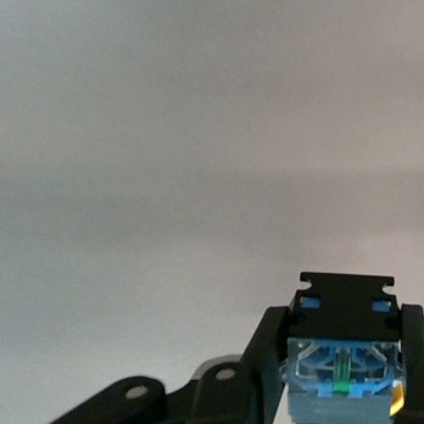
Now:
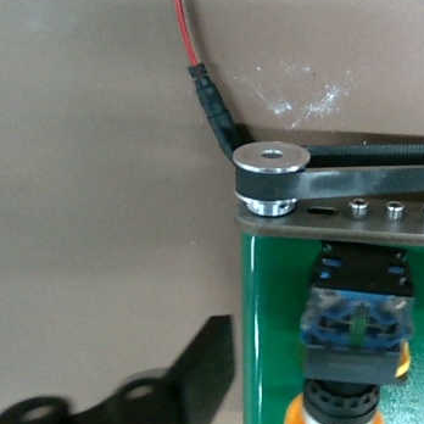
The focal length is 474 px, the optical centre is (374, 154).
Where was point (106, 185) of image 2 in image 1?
out of view
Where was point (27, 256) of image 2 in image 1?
[356, 216]
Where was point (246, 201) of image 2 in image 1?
out of view
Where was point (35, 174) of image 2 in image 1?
[374, 130]
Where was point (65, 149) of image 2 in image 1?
[407, 99]
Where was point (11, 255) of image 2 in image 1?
[341, 216]
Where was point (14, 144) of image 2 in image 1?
[354, 100]
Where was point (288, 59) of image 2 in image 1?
out of view
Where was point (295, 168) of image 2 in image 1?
out of view
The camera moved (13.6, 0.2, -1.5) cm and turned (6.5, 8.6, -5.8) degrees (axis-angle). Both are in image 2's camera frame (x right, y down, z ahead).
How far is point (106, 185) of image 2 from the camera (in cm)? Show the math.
Match in image 1: out of view, so can't triangulate
Estimated depth ≈ 23.8 cm
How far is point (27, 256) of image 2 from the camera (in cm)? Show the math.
Match in image 1: (356, 216)
Lens distortion: too large to triangulate
Estimated depth ≈ 25.0 cm
